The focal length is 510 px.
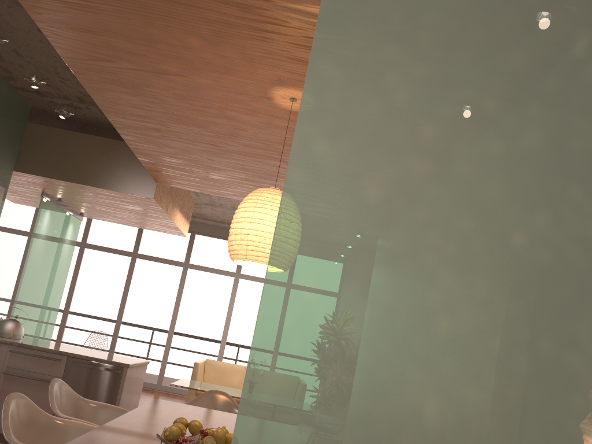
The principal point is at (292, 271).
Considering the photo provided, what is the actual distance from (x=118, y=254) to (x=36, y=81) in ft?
20.3

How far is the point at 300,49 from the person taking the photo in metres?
2.52

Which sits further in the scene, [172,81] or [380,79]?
[172,81]

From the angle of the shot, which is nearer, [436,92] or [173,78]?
[436,92]

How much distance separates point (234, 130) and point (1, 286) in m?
8.06

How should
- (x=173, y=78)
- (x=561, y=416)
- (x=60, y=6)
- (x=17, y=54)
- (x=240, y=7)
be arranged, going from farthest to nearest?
(x=17, y=54)
(x=173, y=78)
(x=60, y=6)
(x=240, y=7)
(x=561, y=416)

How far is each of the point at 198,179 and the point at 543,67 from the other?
202 inches

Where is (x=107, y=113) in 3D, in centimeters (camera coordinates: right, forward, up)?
(-140, 385, 120)

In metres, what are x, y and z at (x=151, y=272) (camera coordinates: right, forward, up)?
(-2.73, 9.90, -0.02)

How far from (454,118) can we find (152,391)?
9.93m

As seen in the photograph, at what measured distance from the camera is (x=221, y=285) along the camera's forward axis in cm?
992

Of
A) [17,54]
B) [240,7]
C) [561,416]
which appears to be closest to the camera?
[561,416]

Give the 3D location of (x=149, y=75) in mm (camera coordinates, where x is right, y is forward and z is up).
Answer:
(-870, 3110, 1195)

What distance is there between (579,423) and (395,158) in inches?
4.6

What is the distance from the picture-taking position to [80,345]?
9.68 meters

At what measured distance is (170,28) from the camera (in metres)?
2.56

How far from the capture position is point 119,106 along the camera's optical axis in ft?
12.0

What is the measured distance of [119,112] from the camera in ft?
12.4

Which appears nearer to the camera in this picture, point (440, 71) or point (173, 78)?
point (440, 71)

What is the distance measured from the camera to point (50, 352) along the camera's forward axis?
465 centimetres

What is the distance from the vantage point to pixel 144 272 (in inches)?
390

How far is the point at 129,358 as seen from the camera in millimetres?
5196

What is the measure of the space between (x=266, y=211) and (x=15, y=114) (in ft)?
13.4
